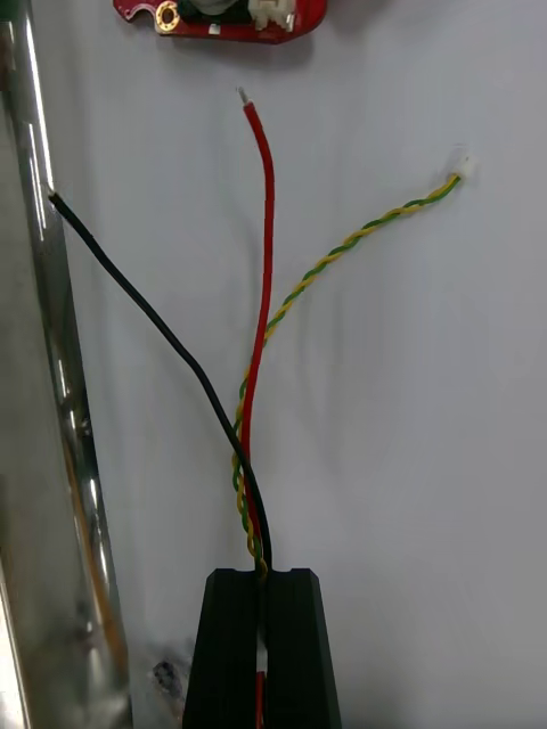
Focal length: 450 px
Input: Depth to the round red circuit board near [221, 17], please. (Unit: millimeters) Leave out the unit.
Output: 100
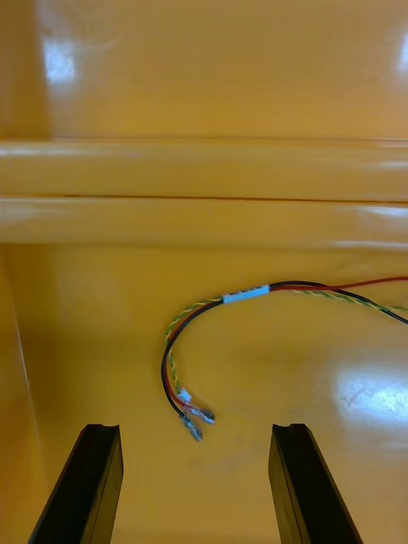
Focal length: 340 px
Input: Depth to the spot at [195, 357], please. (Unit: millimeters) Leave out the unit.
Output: 192
